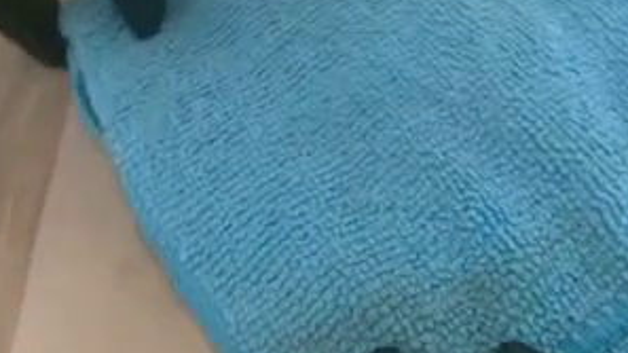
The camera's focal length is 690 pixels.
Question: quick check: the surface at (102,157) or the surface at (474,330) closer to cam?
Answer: surface at (474,330)

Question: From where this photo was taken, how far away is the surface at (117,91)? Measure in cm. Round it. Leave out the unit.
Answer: 14

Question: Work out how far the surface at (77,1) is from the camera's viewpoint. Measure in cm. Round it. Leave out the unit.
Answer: 16

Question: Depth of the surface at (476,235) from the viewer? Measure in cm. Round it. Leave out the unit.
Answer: 11

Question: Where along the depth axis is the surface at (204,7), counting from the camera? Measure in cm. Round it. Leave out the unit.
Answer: 15

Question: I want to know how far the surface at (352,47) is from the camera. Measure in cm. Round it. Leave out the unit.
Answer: 14

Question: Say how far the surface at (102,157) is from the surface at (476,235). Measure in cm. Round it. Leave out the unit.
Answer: 8

